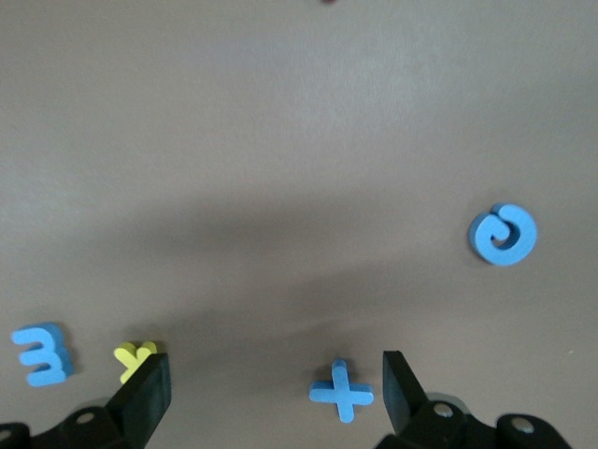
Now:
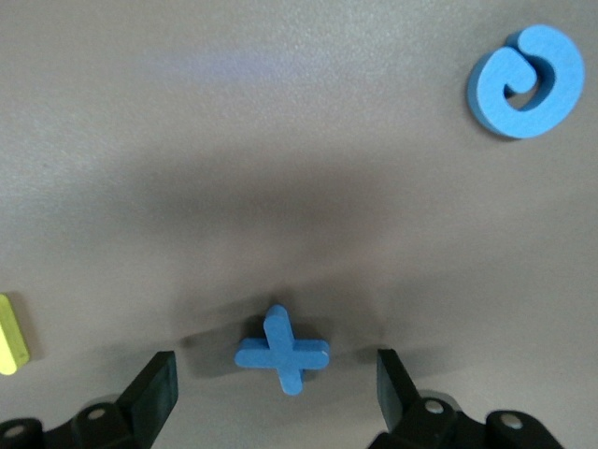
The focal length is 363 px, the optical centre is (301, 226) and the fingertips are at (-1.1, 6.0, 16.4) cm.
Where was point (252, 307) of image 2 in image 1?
[323, 360]
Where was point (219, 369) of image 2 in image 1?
[296, 403]
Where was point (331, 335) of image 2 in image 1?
[374, 381]
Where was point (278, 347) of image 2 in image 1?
[340, 388]
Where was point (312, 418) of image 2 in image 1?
[359, 441]
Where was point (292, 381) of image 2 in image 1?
[347, 412]
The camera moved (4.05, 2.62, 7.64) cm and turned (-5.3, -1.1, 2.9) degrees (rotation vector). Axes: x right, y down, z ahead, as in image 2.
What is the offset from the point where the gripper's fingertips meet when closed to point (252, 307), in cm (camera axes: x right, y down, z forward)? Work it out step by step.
Match in image 1: (323, 360)
Lens distortion: small
With the camera's turn undone = (323, 360) rotated by (5.3, 1.1, -2.9) degrees = (335, 322)
Shift in x = 335 − 252 = 83 px
Pixels from centre = 335 − 301 = 34 px
Depth = (focal length × move right − pixels from centre × move ahead) ÷ shift = (363 × 4.05 − 34 × 7.64) ÷ 83 = (1470.15 − 259.76) ÷ 83 = 1210.39 ÷ 83 = 14.6 cm
Right of the camera = (x − centre x) × depth ÷ focal length = (252 − 301) × 14.6 ÷ 363 = -2.0 cm
Down from the camera = (y − centre y) × depth ÷ focal length = (307 − 226) × 14.6 ÷ 363 = 3.3 cm
Offset = (right, down, depth) − fingertips = (-2.0, 3.3, 14.6) − (-1.1, 6.0, 16.4) = (-0.9, -2.7, -1.8) cm
Between the fingers? no
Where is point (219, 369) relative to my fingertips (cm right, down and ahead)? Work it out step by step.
Match in image 1: (296, 403)
Lens distortion: small
With the camera's turn undone = (296, 403) rotated by (5.3, 1.1, -2.9) degrees = (311, 363)
Shift in x = 311 − 219 = 92 px
Pixels from centre = 311 − 301 = 10 px
Depth = (focal length × move right − pixels from centre × move ahead) ÷ shift = (363 × 4.05 − 10 × 7.64) ÷ 92 = (1470.15 − 76.4) ÷ 92 = 1393.75 ÷ 92 = 15.1 cm
Right of the camera = (x − centre x) × depth ÷ focal length = (219 − 301) × 15.1 ÷ 363 = -3.4 cm
Down from the camera = (y − centre y) × depth ÷ focal length = (369 − 226) × 15.1 ÷ 363 = 5.9 cm
Offset = (right, down, depth) − fingertips = (-3.4, 5.9, 15.1) − (-1.1, 6.0, 16.4) = (-2.3, -0.1, -1.3) cm
Between the fingers? maybe
